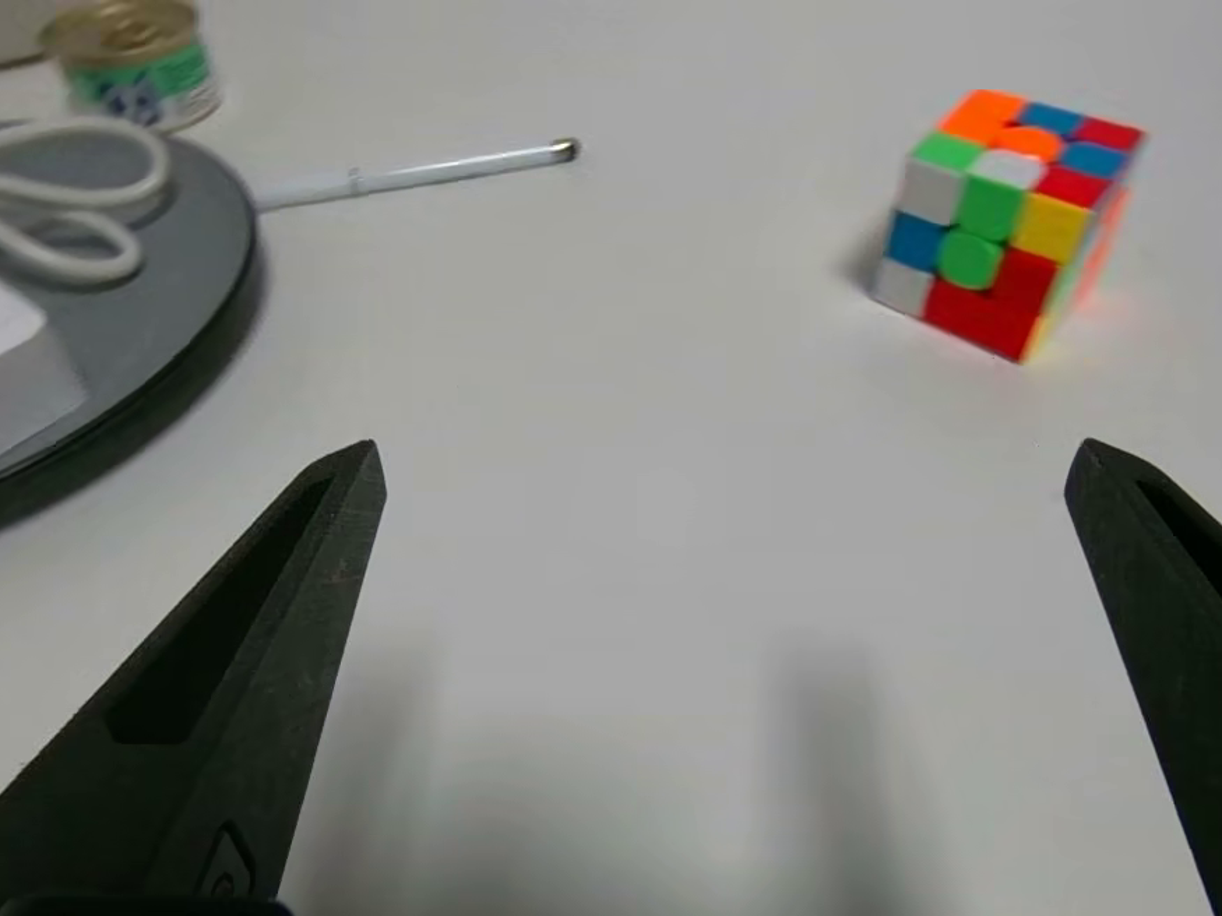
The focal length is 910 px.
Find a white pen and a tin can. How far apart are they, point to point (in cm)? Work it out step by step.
White pen: pixel (335, 186), depth ≈ 37.5 cm
Tin can: pixel (124, 43), depth ≈ 40.5 cm
Difference across the image ≈ 13.0 cm
Depth difference = 40.5 - 37.5 = 3.0 cm
Straight-line distance = √(difference across the image² + depth difference²) = √(13.0² + 3.0²) = 13.3 cm
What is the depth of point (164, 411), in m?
0.279
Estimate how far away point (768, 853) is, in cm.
18.6
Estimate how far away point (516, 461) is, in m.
0.265
